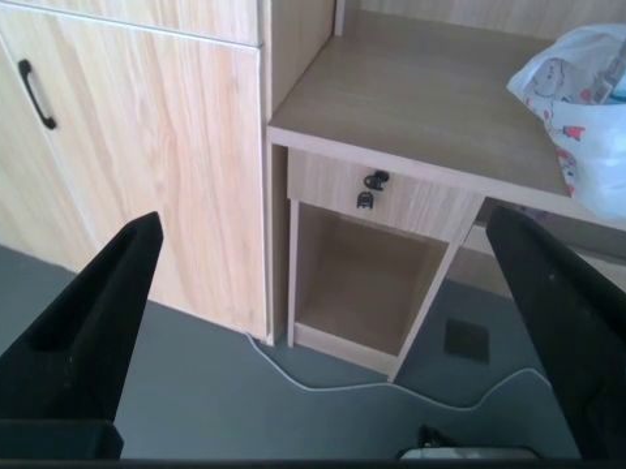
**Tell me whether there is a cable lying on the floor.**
Yes, a pale one.

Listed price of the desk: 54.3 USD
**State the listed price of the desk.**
54.3 USD

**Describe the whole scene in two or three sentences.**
The view looks down at light wood-grain furniture, with a cabinet on the left and a desk with a drawer and an open cubby beside it. A white plastic bag with colourful prints sits on the desk, and a pale cable runs across the grey floor. Two dark gripper fingers reach in from the left and right edges.

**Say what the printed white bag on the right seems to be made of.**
Thin plastic

**What distance separates the grey floor at (192,390) from the camera?**
0.938 metres

